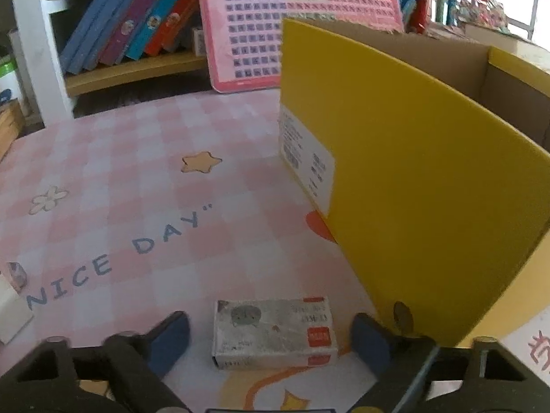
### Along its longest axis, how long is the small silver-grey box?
roughly 2.2 in

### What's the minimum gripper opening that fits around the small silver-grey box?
roughly 1.3 in

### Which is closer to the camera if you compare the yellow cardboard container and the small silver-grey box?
the yellow cardboard container

